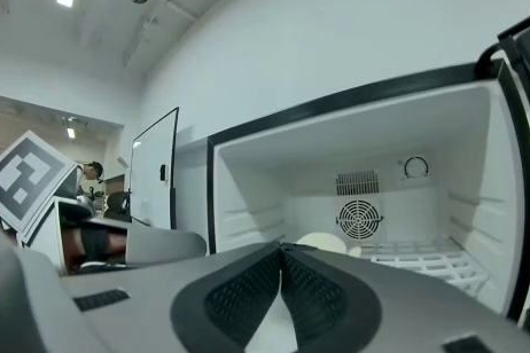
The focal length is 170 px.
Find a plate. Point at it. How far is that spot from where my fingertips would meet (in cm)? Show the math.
Where the fingertips would meet: at (269, 238), depth ≈ 10.7 cm
Plate: at (321, 242), depth ≈ 23.9 cm
Forward = object depth - fingertip depth = 23.9 - 10.7 = 13.2 cm
Right of the fingertips ≈ 6.9 cm
Down from the fingertips ≈ 7.3 cm
Straight-line distance = sqrt(forward^2 + right^2 + down^2) = sqrt(13.2^2 + 6.9^2 + 7.3^2) = 16.6 cm
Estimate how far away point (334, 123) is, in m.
0.19
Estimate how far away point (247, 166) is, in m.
0.32
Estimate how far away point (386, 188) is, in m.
0.31
